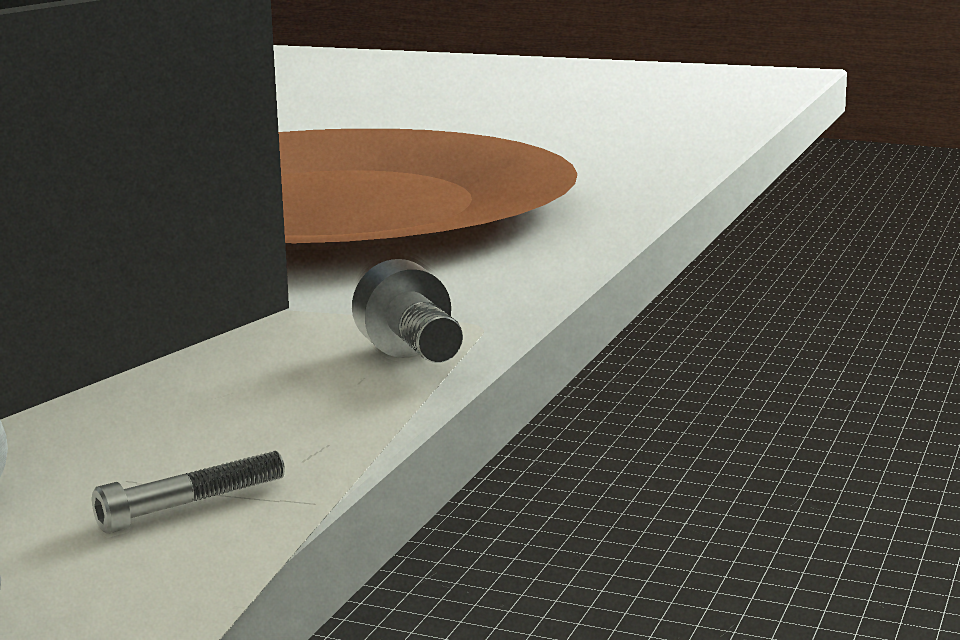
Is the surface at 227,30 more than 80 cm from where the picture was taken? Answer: nope
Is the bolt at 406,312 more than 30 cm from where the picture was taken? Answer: yep
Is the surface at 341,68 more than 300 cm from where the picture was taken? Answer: nope
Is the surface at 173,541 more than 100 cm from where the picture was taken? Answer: nope
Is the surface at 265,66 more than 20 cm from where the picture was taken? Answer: yep
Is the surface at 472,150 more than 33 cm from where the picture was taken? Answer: yep
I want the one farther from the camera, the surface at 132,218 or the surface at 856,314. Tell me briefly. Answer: It would be the surface at 856,314.
